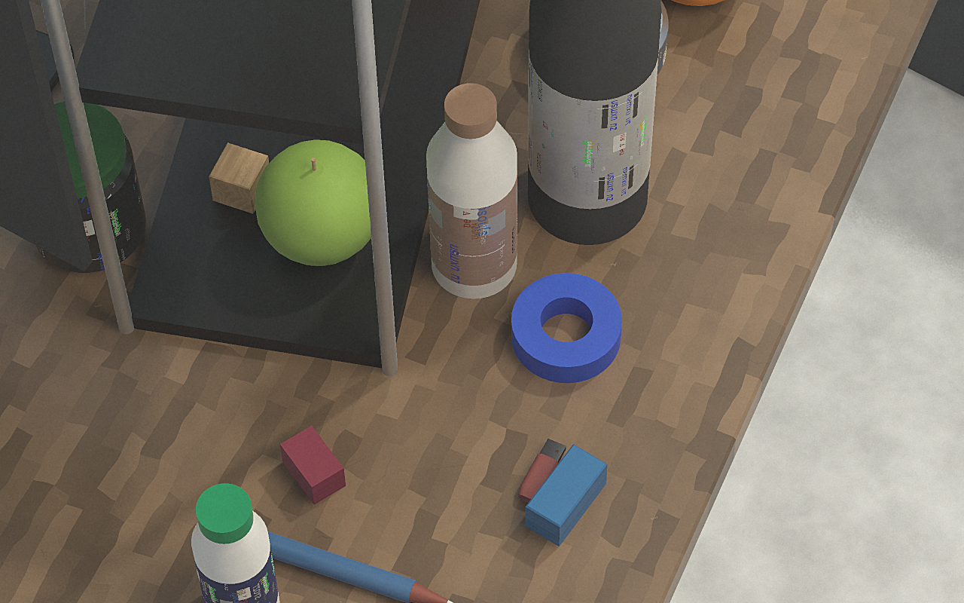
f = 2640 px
Seen from the camera, the cube at pixel (237, 177) lies at a depth of 1.6 meters.
The estimated distance from the marker at pixel (351, 571) to the bottle at pixel (232, 549) is 0.1 meters.
The z-distance from the camera to the marker at pixel (351, 571) is 1.5 meters.
Looking through the camera, the bottle at pixel (232, 549) is about 1.4 meters away.
Point (373, 153) appears at a camera distance of 1.4 meters.
Of the two, point (270, 158) and point (796, 492), the farther is point (796, 492).
From where the picture was taken, point (26, 141) is about 1.4 meters away.
The distance of point (651, 1) from the cube at pixel (237, 177) is about 0.3 meters.
